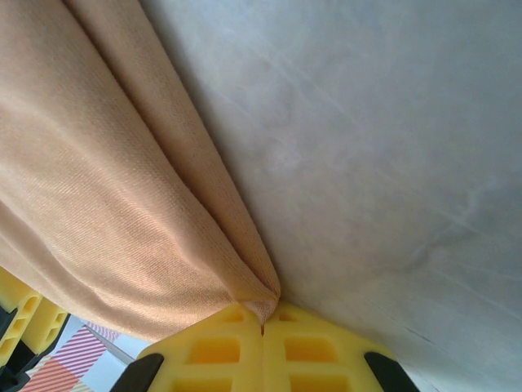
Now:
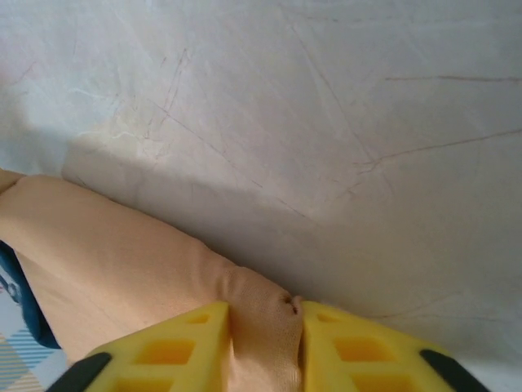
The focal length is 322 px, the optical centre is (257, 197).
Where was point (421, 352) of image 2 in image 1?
on the gripper
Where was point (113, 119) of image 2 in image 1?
out of view
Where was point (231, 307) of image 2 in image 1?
moved
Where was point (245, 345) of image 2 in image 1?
moved
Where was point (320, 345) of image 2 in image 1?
on the gripper
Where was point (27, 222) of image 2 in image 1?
out of view
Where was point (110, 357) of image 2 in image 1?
on the gripper
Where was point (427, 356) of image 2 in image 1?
on the gripper
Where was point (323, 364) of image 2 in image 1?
on the gripper
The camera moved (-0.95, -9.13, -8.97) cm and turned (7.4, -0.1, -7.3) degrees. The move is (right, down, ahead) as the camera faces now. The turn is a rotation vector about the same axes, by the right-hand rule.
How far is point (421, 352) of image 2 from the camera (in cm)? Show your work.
Same point in image 1: it moves with the camera, so can't triangulate
Depth by eye ≈ 6.2 cm
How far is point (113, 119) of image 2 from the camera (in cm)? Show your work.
Same point in image 1: out of view, so can't triangulate
Depth by eye ≈ 12.4 cm
